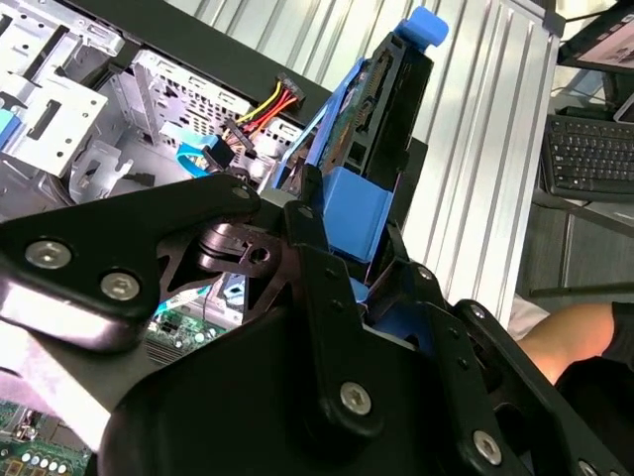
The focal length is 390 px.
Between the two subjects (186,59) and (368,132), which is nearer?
(368,132)

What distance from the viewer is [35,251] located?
0.06 meters

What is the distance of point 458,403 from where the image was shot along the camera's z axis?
0.07 m

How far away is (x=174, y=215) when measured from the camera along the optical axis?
0.09 meters

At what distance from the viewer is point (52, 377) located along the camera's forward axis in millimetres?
63

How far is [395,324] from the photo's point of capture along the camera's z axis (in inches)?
4.33

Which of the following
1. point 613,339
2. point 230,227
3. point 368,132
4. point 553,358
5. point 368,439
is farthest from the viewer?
point 613,339

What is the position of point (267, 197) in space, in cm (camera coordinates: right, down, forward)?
(-1.5, -1.2, 12.3)

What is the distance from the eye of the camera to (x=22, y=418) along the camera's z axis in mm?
324

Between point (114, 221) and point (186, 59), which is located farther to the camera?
point (186, 59)

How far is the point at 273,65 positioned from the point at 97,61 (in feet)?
0.41

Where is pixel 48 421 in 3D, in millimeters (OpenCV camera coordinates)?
(-229, 159, 331)

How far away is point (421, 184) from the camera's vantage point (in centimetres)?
50.7

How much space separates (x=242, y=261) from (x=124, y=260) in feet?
0.14

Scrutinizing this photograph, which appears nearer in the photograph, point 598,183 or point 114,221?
point 114,221

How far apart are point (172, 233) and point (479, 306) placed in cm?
9.4

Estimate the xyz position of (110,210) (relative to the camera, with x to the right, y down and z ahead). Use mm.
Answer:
(-43, -5, 81)

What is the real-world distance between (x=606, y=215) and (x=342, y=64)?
22.51 inches

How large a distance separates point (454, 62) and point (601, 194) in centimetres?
38.6

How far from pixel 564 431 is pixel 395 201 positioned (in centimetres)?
21.2

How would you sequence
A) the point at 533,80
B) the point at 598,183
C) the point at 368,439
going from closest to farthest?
the point at 368,439 → the point at 533,80 → the point at 598,183

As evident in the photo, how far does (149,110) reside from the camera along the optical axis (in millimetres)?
336

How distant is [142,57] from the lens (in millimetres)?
259
